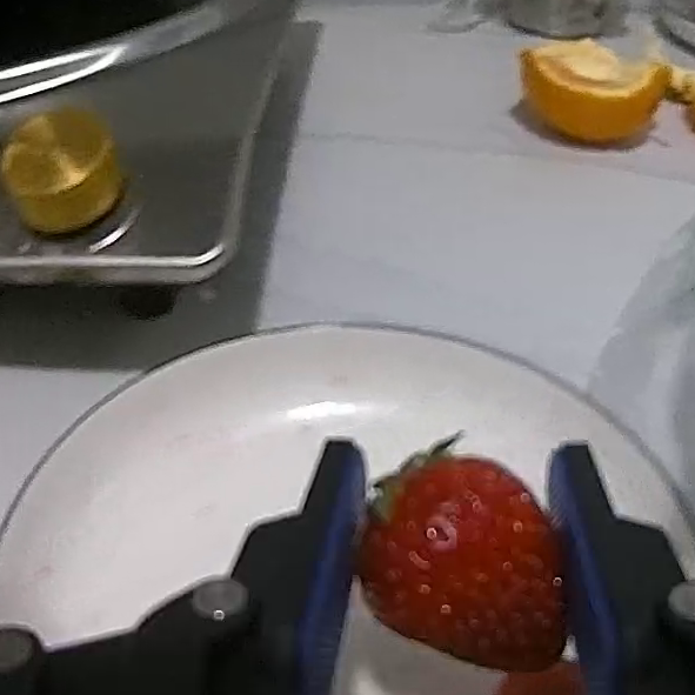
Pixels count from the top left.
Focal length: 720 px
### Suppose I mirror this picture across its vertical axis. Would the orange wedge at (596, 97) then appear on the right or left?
left

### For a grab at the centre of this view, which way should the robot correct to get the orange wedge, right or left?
right

